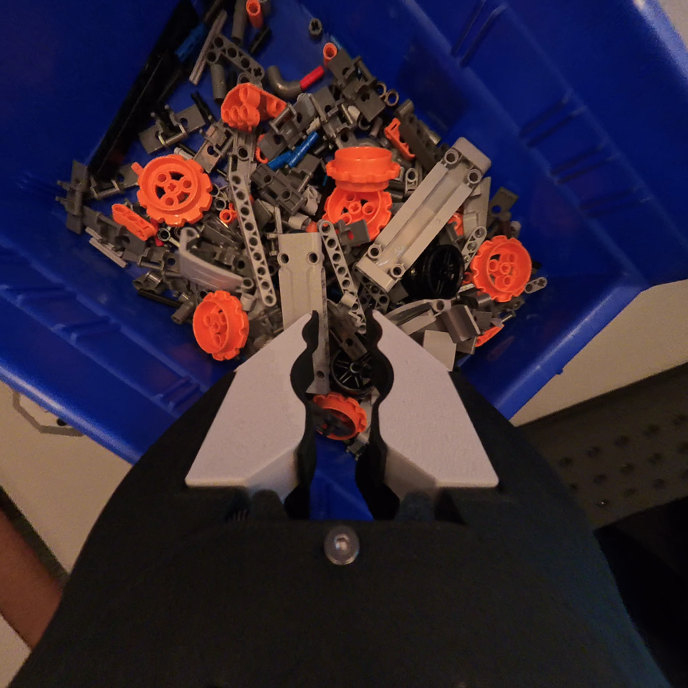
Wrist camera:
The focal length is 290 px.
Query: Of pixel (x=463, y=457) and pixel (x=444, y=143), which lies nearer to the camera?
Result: pixel (x=463, y=457)
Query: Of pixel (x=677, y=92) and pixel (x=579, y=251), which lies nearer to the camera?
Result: pixel (x=677, y=92)
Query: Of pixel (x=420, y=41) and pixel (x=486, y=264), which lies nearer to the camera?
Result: pixel (x=420, y=41)
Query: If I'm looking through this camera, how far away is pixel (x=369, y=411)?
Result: about 0.194 m
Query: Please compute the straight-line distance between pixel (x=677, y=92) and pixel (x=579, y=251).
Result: about 0.083 m
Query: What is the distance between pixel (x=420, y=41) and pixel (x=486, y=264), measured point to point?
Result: about 0.111 m
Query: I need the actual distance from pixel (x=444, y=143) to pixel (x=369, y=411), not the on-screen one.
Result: about 0.167 m
